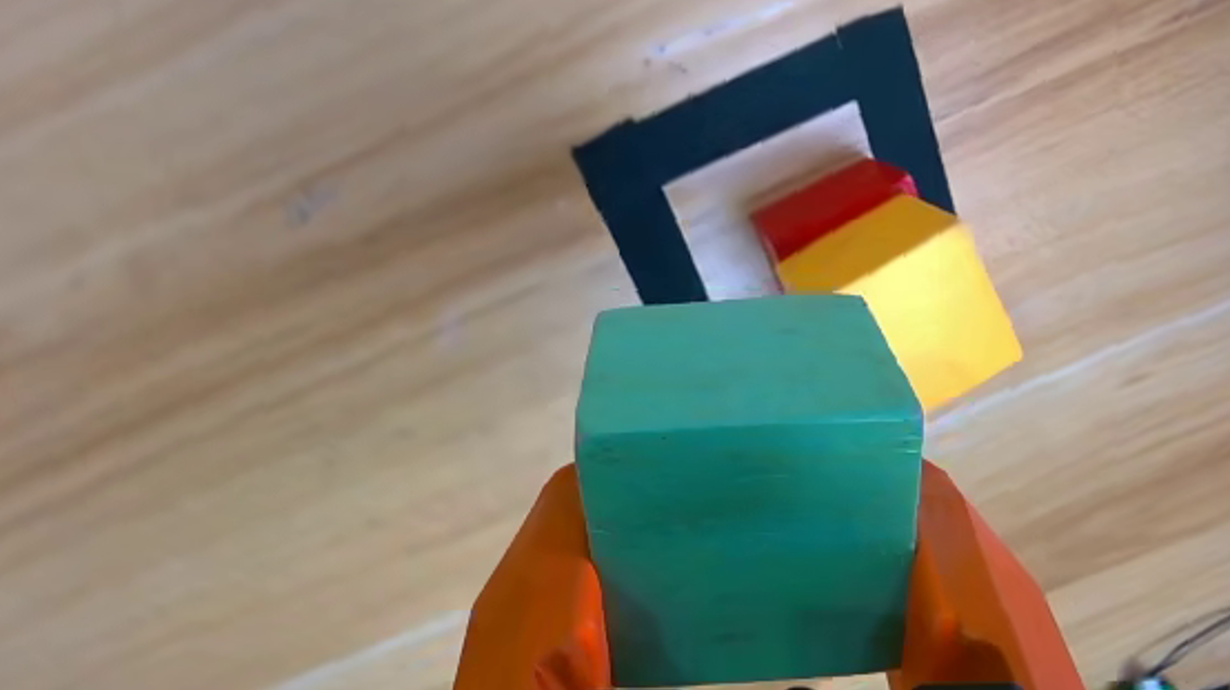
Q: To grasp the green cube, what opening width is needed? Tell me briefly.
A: I'd estimate 3.9cm.
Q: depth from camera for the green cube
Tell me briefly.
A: 10.2cm, roughly.
